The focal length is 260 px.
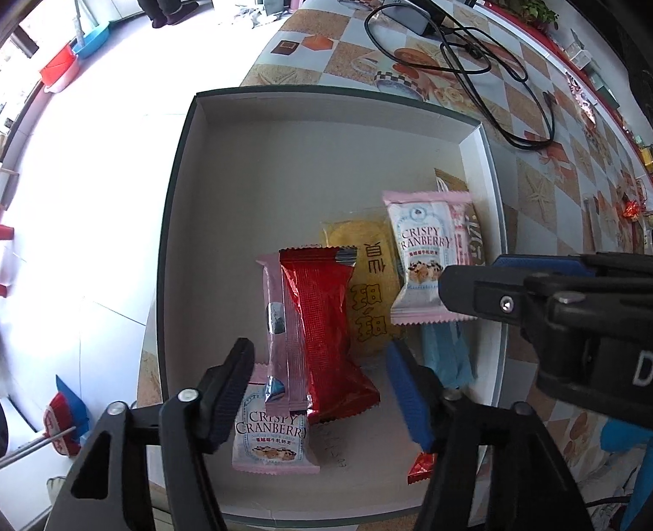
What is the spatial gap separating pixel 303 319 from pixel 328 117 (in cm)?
14.5

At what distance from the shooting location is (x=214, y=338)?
15.5cm

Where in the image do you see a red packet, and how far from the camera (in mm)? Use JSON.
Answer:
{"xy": [326, 327], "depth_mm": 133}

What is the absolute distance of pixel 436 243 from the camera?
5.79 inches

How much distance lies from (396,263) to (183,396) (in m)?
0.134

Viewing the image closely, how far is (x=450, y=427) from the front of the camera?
0.060 meters

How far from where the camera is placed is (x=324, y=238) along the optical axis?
0.168 meters

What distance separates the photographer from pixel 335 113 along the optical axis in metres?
0.170

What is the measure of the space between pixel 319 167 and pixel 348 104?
5.1cm

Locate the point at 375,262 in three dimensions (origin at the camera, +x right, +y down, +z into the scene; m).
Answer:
(0.030, -0.002, 0.156)

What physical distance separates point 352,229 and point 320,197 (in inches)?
1.27

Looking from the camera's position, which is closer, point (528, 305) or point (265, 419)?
point (528, 305)

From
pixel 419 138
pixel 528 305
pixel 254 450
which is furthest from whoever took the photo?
pixel 419 138

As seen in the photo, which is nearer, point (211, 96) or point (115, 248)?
point (211, 96)

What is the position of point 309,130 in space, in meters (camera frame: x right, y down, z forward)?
(-0.012, -0.101, 0.177)

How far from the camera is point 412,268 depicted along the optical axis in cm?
14.5

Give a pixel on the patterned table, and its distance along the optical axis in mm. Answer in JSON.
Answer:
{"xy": [539, 190], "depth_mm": 201}

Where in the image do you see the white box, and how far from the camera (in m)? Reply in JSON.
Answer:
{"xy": [189, 207], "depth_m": 0.157}

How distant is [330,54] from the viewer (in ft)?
0.642

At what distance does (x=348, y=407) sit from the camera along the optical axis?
5.23 inches
